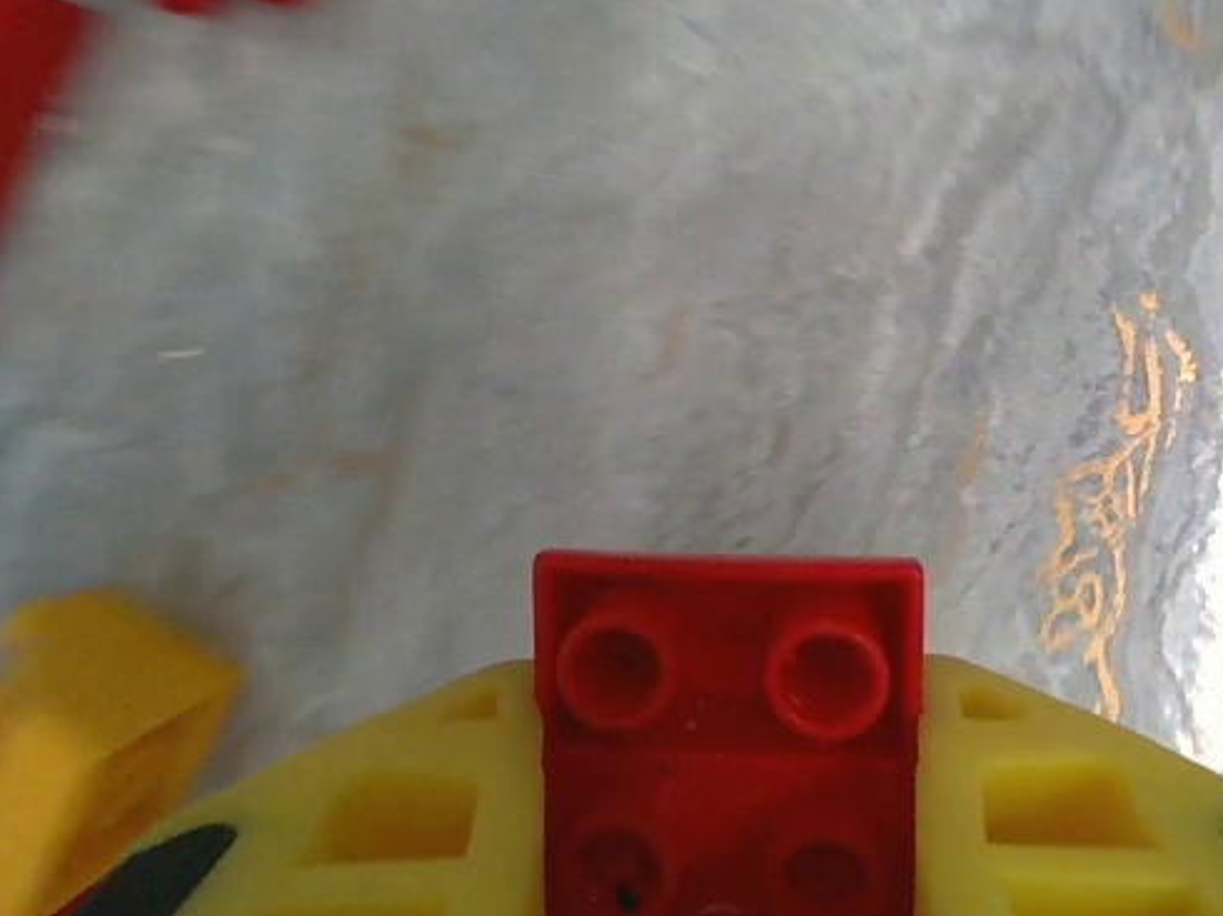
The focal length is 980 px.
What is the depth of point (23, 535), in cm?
16.4
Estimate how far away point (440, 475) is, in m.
0.152
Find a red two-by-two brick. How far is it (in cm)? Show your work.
Pixel: (732, 702)
Opposite edges: (545, 752), (914, 752)
Size in the image = 914 - 545 = 369 px
Real size ≈ 2.9 cm
Depth = focal length × real size / size in the image = 980 × 2.9 / 369 = 7.7 cm
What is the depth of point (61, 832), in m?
0.129
